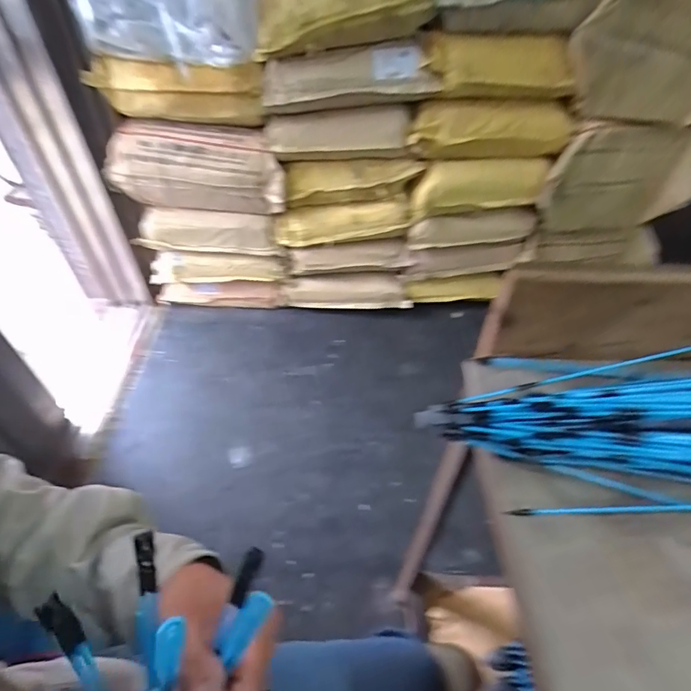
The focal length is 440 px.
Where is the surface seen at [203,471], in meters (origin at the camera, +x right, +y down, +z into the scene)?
(-0.366, 0.326, 1.125)

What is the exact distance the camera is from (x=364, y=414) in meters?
1.275

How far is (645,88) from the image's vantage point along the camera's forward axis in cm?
102.3

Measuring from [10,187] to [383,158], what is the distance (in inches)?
54.86

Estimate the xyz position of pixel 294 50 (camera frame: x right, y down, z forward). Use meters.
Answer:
(-0.117, -0.681, 1.008)

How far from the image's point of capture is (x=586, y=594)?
27.6cm

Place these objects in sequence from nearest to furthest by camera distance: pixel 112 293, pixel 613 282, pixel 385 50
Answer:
pixel 613 282 → pixel 385 50 → pixel 112 293

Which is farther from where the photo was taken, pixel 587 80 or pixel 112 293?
pixel 112 293

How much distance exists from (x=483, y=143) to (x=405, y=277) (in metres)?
0.449

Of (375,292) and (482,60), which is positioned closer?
(482,60)

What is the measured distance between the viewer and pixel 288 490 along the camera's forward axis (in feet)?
3.591

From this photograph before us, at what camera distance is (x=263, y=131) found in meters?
1.188

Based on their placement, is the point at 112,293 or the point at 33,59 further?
the point at 112,293

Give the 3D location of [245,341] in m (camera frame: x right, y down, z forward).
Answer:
(-0.329, -0.013, 1.434)

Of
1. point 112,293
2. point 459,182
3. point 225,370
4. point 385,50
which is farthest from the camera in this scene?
point 112,293

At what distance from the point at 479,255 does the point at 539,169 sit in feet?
0.930

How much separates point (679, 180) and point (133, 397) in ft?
5.338

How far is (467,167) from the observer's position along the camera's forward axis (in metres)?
1.174

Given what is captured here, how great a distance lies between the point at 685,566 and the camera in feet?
0.944

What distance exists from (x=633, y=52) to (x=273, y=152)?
0.868m

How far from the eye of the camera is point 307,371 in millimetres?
1357

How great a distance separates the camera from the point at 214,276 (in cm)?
140.8

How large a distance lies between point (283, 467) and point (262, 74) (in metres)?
0.975
